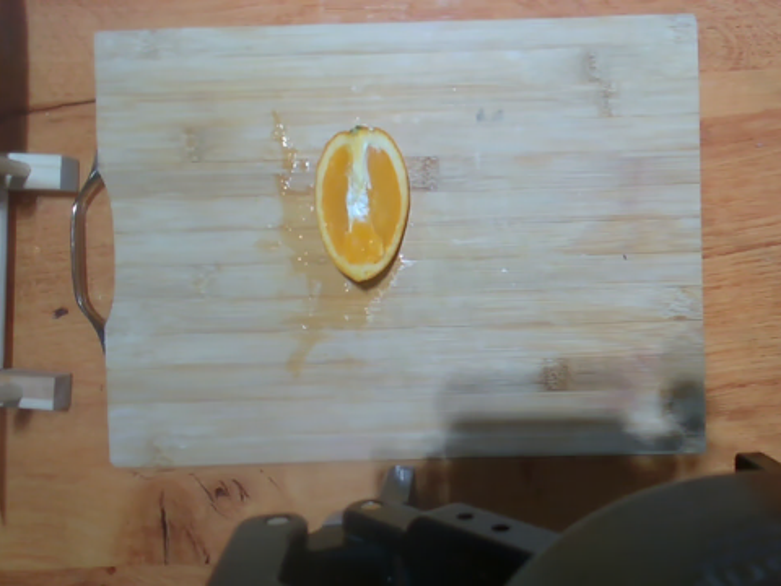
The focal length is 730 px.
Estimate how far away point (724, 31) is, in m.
0.416
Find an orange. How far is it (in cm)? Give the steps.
Pixel: (362, 194)
Endpoints: (362, 126), (362, 280)
Size in the image = 280 - 126 = 154 px
Actual size ~ 7.8 cm
Distance = focal length * actual size / size in the image = 730 * 7.8 / 154 = 37.0 cm
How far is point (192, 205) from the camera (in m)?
0.409
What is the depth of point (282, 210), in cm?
40.8
